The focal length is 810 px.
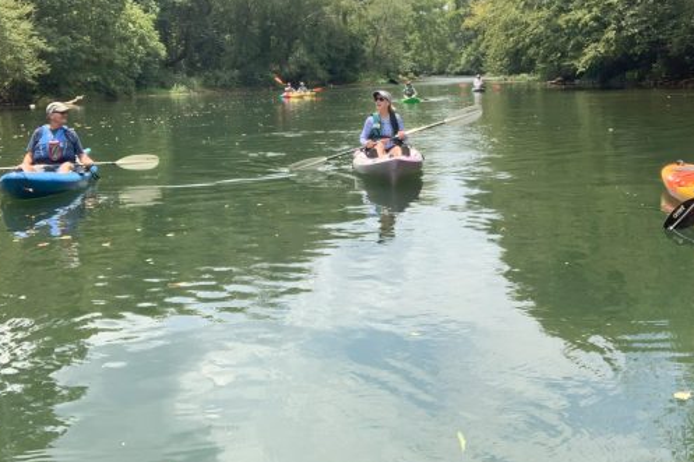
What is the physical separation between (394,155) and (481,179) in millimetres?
1476

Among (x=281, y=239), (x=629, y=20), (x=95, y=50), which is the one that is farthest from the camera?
(x=95, y=50)

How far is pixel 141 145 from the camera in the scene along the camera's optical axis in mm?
19734

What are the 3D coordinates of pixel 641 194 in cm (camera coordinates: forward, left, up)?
(1084, -398, 49)

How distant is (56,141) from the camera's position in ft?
40.1

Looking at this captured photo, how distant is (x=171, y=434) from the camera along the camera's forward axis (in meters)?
4.52

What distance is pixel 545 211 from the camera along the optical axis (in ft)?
32.6

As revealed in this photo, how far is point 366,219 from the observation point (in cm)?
1003

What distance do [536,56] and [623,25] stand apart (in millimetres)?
9979

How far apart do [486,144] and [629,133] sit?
3.51 meters

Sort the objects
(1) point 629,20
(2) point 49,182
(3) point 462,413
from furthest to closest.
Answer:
(1) point 629,20 → (2) point 49,182 → (3) point 462,413

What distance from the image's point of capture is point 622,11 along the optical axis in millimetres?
38303

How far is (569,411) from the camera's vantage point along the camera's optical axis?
4.55 m

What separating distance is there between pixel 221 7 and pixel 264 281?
52174mm

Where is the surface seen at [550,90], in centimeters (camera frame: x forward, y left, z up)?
(4105, -1039, 719)

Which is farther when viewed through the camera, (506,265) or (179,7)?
(179,7)

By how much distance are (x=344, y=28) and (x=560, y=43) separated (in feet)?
71.9

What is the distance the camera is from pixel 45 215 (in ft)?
36.1

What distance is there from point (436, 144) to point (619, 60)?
87.9 feet

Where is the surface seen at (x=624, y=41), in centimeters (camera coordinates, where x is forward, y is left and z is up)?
(3822, -1324, 905)

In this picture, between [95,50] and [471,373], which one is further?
[95,50]

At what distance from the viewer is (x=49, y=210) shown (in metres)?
11.4

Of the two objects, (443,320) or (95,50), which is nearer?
(443,320)
